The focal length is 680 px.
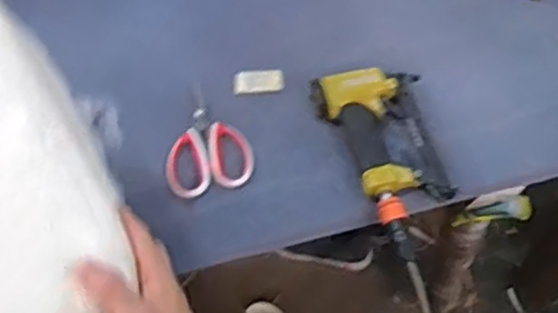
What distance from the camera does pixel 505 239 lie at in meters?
1.66

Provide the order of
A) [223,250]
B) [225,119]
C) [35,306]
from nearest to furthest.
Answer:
[35,306] < [223,250] < [225,119]

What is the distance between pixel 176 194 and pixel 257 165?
0.10 m

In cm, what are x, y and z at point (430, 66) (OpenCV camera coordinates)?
(21.7, -12.9, 94.9)

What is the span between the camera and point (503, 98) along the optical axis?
921mm

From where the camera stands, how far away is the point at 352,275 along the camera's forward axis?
1.59 meters

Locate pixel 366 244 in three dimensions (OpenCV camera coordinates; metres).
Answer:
(0.204, 0.202, 1.561)

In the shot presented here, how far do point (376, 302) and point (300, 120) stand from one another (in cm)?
80.2

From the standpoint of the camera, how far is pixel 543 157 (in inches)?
33.63

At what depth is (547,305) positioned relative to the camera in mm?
1504

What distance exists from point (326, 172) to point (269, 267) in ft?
2.71

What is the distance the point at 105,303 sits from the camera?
518mm

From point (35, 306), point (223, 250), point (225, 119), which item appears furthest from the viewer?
point (225, 119)

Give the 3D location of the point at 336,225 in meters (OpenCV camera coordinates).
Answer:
(0.069, 0.082, 0.811)

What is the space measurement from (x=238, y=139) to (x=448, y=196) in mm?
272

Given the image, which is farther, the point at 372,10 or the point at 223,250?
the point at 372,10

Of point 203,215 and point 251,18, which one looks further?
point 251,18

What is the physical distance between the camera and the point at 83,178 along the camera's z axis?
56.9 centimetres

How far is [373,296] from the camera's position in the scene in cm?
156.1

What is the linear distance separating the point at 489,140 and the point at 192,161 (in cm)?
38.9

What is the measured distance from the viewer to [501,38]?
964mm

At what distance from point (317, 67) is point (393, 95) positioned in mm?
130
